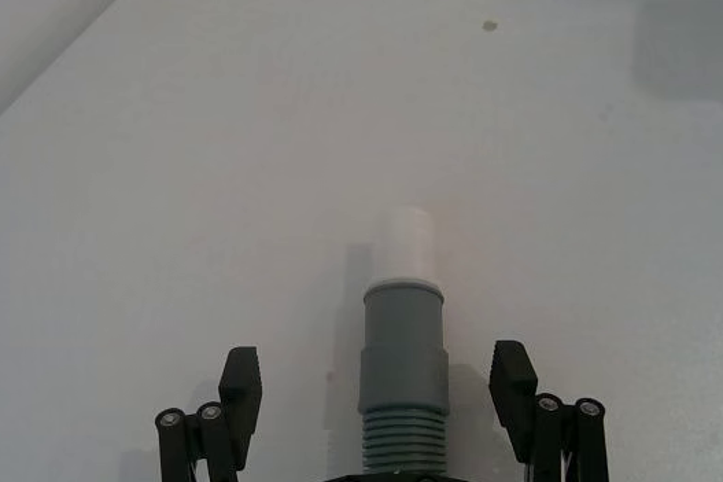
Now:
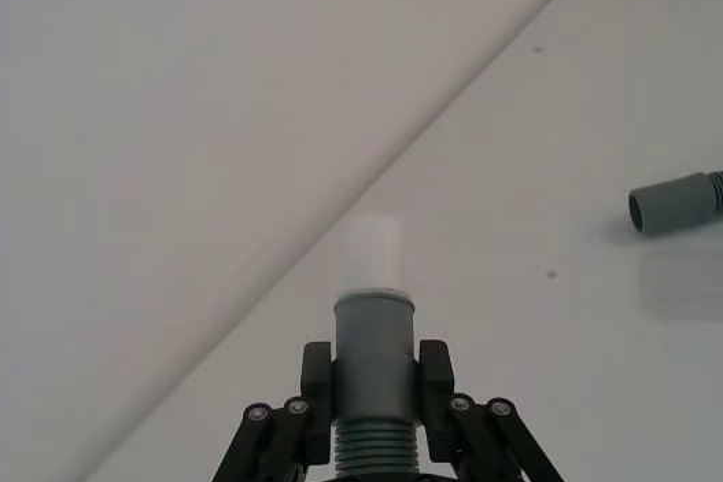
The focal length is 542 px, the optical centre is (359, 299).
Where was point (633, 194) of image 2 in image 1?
out of view
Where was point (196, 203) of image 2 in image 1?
out of view
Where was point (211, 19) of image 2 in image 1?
out of view
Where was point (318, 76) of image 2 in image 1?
out of view
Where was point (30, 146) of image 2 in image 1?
out of view
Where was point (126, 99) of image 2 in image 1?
out of view
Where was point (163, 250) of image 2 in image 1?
out of view
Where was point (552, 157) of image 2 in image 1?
out of view
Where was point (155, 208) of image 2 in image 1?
out of view
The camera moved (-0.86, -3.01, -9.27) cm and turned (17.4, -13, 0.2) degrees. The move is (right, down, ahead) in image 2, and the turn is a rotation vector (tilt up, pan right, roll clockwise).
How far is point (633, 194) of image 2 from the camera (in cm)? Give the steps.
Same point in image 1: out of view, so can't triangulate
Depth ≈ 31.5 cm
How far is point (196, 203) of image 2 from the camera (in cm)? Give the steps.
Same point in image 1: out of view, so can't triangulate
Depth ≈ 32.6 cm
